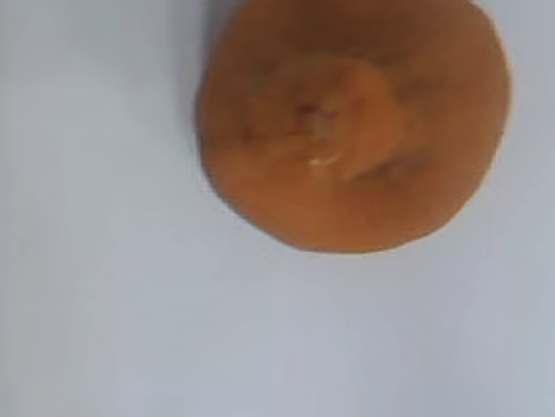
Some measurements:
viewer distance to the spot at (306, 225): 282 millimeters
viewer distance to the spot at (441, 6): 275 millimeters
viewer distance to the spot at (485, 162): 287 millimeters
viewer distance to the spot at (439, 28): 272 millimeters
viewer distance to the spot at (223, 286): 309 millimeters
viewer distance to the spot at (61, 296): 314 millimeters
